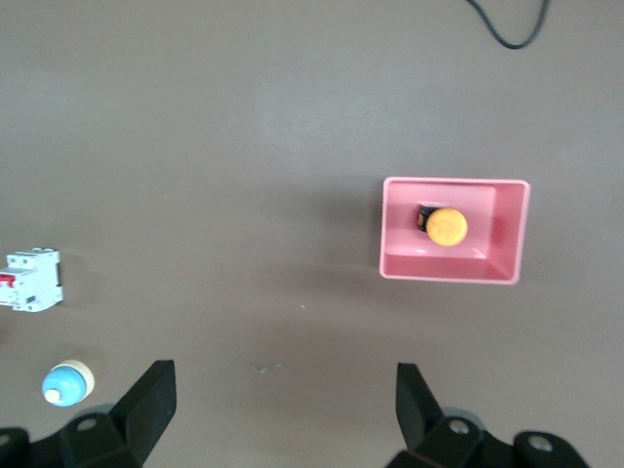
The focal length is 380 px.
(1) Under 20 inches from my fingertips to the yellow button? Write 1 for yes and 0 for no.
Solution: 1
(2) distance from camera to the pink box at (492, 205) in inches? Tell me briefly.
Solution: The depth is 17.5 inches.
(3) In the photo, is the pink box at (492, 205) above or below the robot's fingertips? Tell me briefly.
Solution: The pink box at (492, 205) appears above the robot's fingertips in the photo.
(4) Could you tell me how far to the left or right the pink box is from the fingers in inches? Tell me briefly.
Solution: It's 8.9 inches right.
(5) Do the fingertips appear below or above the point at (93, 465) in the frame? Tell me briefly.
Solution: The fingertips appear above the point at (93, 465) in the frame.
